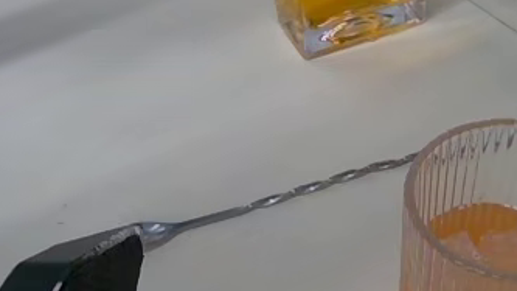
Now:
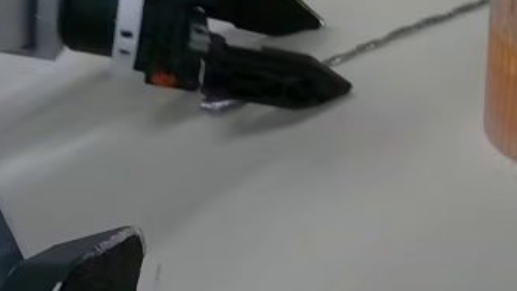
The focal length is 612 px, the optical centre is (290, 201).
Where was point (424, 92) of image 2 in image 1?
[352, 264]
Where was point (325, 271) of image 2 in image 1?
out of view
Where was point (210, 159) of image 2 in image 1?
out of view
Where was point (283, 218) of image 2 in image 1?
out of view
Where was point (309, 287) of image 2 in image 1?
out of view
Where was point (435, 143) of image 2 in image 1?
out of view
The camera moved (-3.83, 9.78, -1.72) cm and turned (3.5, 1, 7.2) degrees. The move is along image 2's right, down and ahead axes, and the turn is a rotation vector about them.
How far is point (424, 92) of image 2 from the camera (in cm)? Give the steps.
Match in image 1: (352, 264)
Lens distortion: small
Corrected for the turn = (352, 264) rotated by (-3.5, -1, -7.2) degrees = (351, 294)
Disparity in y = 294 - 92 = 202 px
Pixels from centre = 294 - 201 = 93 px
Depth = (focal length * move down - pixels from centre * move ahead) / disparity = (612 * 9.78 - 93 * (-1.72)) / 202 = (5985.36 - (-159.96)) / 202 = 6145.32 / 202 = 30.4 cm
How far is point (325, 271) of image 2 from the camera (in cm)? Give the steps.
Match in image 1: out of view, so can't triangulate
Depth by eye: about 23.7 cm
